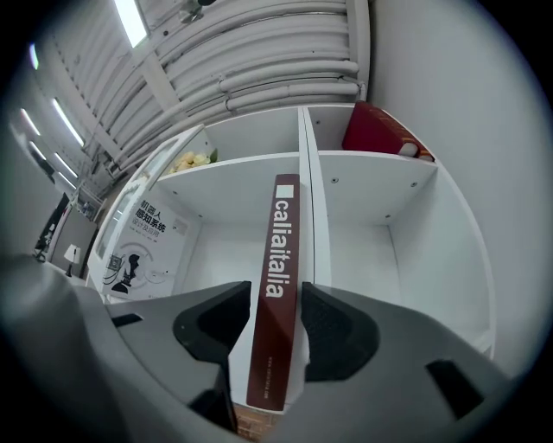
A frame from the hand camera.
Of the tall dark brown hardcover book at (276, 260) and pixel (303, 129), the one sitting further away is pixel (303, 129).
Looking at pixel (257, 117) and pixel (315, 262), the camera sits closer to pixel (315, 262).
The camera sees pixel (277, 266) at a depth of 106 millimetres.
